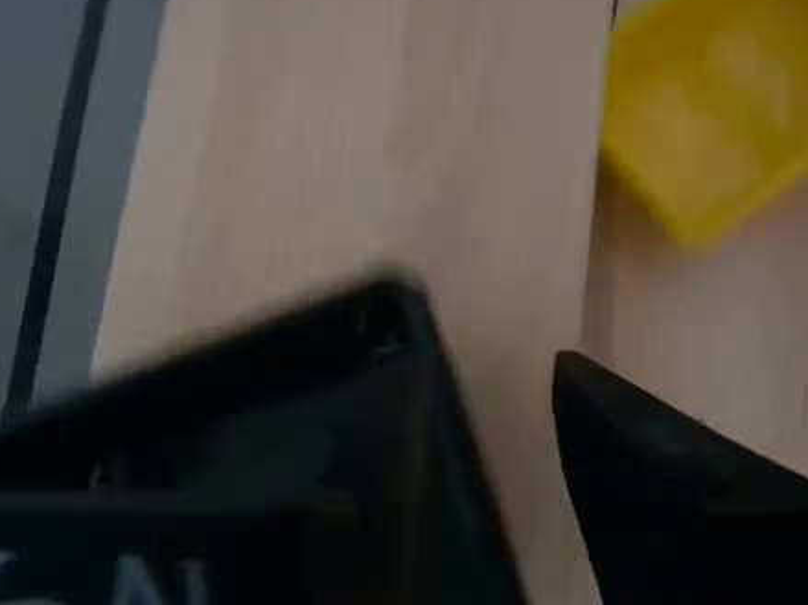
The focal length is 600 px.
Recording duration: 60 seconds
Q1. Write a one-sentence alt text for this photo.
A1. A dim, blurry close-up shows dark shapes over a pale wooden surface, with a yellow object in the upper right corner.

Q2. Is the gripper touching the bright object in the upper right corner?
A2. No

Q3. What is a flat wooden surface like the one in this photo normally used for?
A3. Putting things on

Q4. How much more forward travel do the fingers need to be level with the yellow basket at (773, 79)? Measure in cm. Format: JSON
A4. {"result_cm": 21.5}

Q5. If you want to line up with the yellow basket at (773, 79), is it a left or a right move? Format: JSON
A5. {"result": "right"}

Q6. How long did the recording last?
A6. 60 seconds

